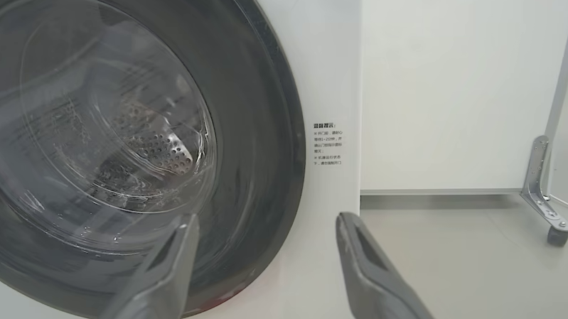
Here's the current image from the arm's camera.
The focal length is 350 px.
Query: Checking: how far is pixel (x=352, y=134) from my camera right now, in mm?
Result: about 398 millimeters
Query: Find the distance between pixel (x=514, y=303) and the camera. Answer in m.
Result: about 0.740 meters
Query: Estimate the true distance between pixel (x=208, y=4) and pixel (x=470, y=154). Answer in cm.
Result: about 93.5 centimeters
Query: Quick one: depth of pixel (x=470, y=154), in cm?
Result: about 103.7 centimeters
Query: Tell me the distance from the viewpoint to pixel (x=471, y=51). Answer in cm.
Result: about 95.2 centimeters
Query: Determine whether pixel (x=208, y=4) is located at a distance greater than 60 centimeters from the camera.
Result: no
